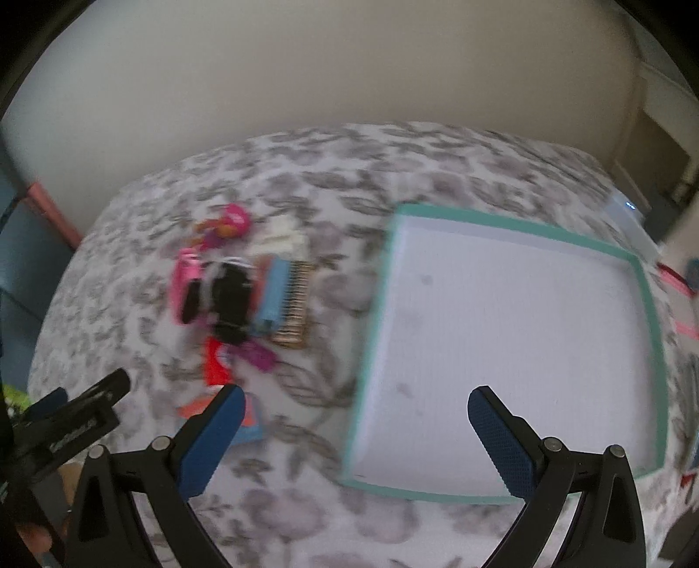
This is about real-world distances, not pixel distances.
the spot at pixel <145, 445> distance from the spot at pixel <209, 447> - 23 cm
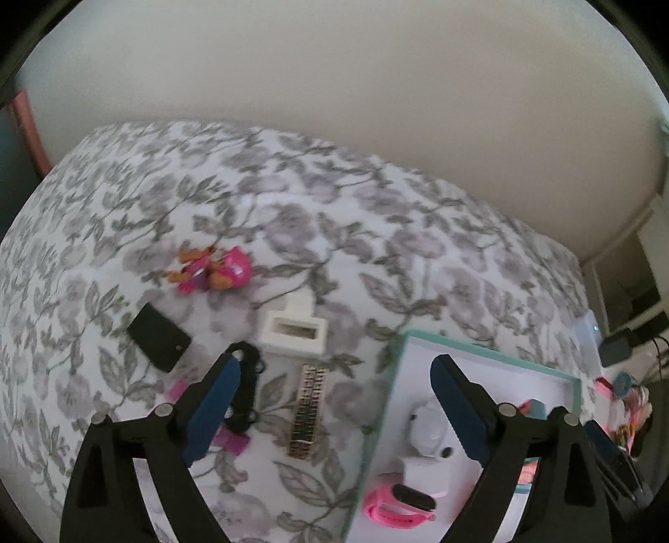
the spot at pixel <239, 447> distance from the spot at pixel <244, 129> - 45 cm
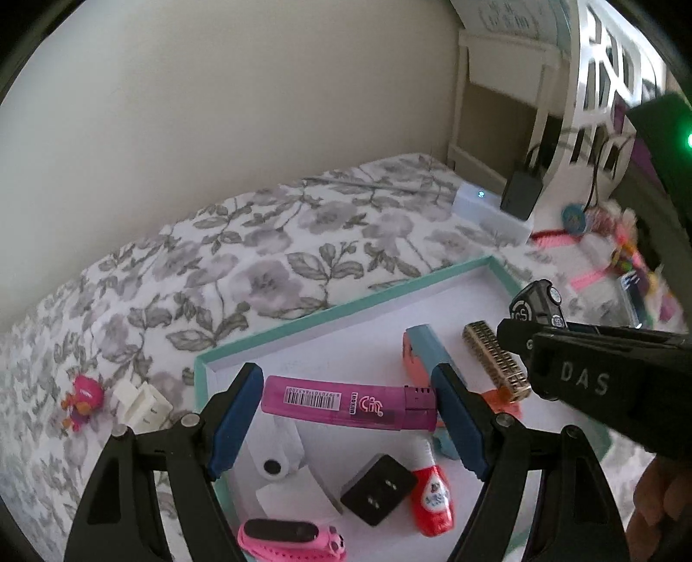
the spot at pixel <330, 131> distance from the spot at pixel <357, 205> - 18 cm
